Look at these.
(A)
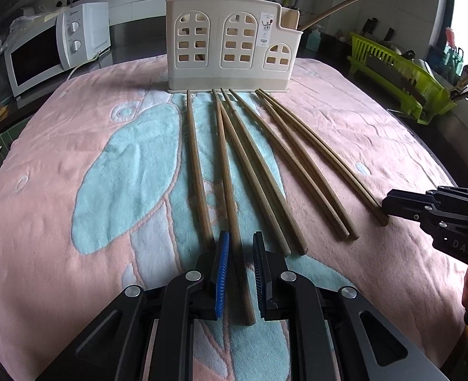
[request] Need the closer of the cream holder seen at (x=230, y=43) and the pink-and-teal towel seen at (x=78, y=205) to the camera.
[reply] the pink-and-teal towel
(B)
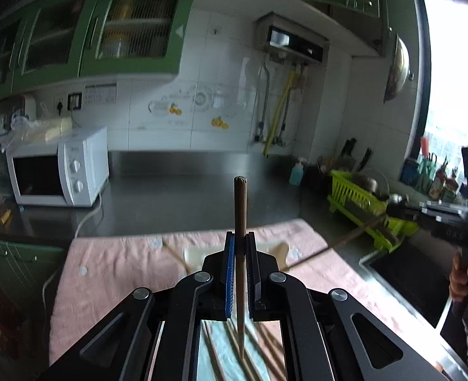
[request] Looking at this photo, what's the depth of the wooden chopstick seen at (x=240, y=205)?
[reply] 11.3 cm
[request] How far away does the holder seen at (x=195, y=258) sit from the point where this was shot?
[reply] 32.2 cm
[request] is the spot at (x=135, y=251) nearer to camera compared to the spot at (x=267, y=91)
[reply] yes
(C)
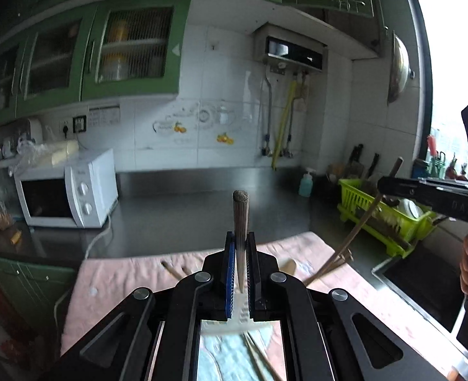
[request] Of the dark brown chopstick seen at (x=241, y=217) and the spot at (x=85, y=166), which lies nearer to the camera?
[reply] the dark brown chopstick seen at (x=241, y=217)
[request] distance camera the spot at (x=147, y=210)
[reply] 79.9 cm
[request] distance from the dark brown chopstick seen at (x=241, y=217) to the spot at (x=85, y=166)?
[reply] 65.7 cm
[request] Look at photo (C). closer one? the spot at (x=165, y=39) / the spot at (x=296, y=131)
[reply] the spot at (x=165, y=39)
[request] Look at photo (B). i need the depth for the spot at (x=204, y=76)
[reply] 86.4 cm
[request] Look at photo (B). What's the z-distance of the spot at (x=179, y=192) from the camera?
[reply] 83.3 cm
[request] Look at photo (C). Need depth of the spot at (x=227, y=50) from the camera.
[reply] 83.9 cm
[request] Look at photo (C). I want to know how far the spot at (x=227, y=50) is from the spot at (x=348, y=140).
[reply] 88.5 cm
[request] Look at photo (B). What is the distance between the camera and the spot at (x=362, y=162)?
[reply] 94.8 cm
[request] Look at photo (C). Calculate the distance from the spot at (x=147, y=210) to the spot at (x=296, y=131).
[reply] 92.5 cm
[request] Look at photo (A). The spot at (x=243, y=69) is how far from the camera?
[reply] 24.2 cm
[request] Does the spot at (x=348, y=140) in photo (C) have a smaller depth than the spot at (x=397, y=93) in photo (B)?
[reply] no
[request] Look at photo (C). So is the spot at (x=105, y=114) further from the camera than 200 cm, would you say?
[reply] no
